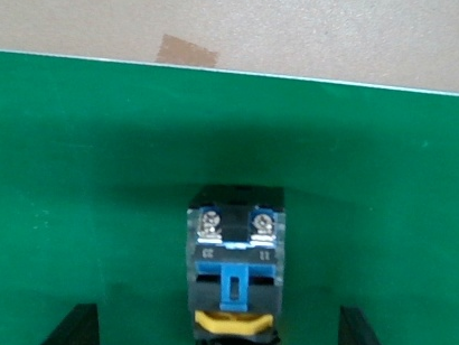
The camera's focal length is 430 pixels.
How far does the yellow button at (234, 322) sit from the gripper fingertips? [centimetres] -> Approximately 3.3 cm.
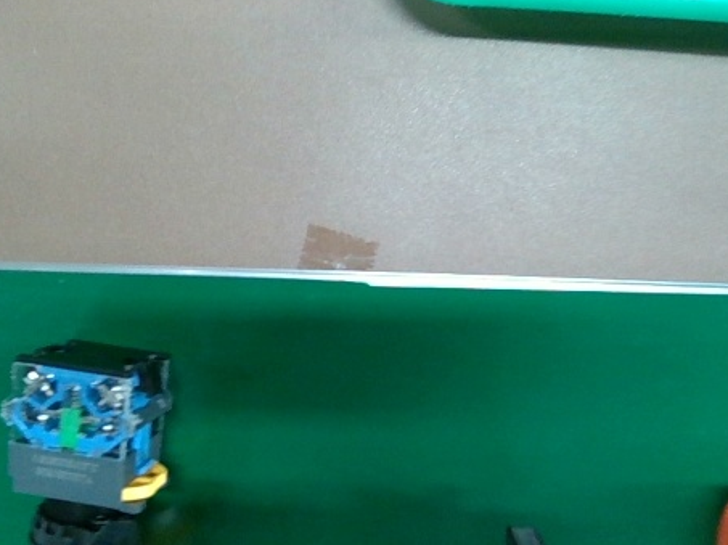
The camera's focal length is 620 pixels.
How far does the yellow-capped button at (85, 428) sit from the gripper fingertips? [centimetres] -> Approximately 7.3 cm.
